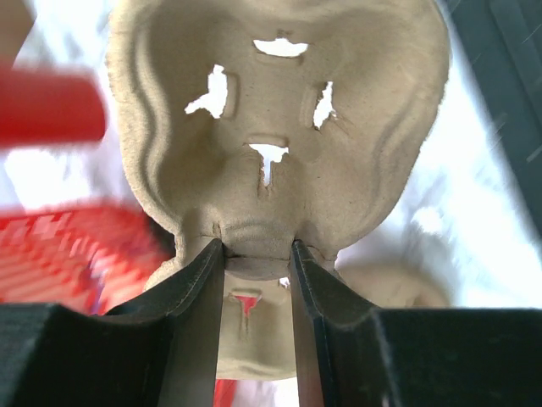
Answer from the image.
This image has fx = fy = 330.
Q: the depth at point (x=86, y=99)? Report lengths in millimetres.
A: 426
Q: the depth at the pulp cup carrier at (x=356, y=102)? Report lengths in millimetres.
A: 130
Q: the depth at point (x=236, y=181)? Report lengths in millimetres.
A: 145
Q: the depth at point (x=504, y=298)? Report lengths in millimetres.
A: 268
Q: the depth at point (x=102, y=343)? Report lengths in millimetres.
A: 46
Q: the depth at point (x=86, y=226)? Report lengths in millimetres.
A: 372
